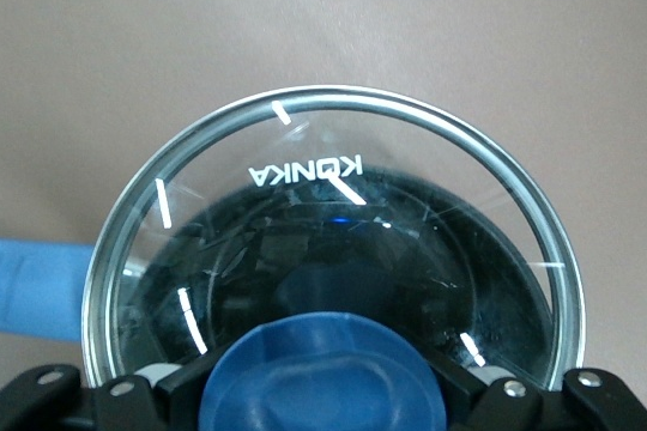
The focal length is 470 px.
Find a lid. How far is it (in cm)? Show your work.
Location: (324, 198)
Endpoints: (100, 234), (565, 237)
Apparent size = sqrt((565 - 100)**2 + (237 - 234)**2) = 465 px
Real size ~ 16.0 cm
Distance from the camera = focal length * real size / apparent size = 470 * 16.0 / 465 = 16.2 cm
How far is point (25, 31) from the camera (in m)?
0.248
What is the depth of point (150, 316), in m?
0.160
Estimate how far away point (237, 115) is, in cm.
16.1
